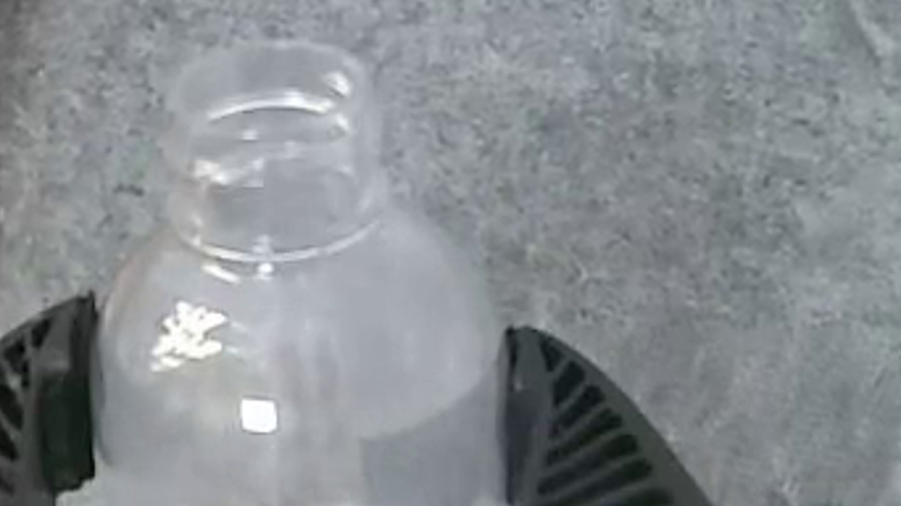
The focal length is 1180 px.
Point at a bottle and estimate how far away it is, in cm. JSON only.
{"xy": [301, 386], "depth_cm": 13.2}
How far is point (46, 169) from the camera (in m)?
0.28
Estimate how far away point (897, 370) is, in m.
0.28
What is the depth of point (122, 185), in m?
0.28
